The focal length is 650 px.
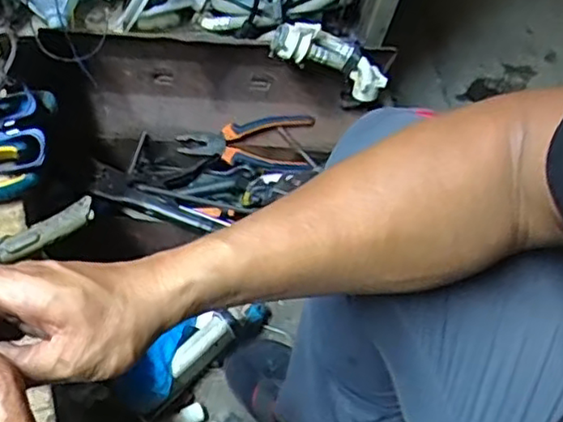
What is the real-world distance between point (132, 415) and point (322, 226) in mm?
497

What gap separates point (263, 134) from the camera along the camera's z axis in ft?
3.10

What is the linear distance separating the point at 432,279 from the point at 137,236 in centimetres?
50.6

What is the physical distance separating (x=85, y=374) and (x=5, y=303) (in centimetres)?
5.8

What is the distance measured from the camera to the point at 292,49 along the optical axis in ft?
2.72

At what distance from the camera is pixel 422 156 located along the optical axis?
398 millimetres

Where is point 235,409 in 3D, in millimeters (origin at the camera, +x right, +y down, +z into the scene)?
(-61, 262, 830)

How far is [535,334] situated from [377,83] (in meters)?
0.45

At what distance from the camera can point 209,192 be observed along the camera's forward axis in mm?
895

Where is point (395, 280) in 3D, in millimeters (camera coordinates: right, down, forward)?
(69, 45, 418)

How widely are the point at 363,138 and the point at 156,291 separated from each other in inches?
10.18

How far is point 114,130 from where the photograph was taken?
35.94 inches

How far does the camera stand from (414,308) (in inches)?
19.63

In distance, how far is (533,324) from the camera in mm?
492

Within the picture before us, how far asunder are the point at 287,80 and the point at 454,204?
1.899 feet

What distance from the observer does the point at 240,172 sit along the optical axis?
36.59 inches

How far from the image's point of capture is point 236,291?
38.1cm

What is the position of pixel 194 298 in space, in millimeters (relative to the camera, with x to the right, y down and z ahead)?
(-50, 51, 365)
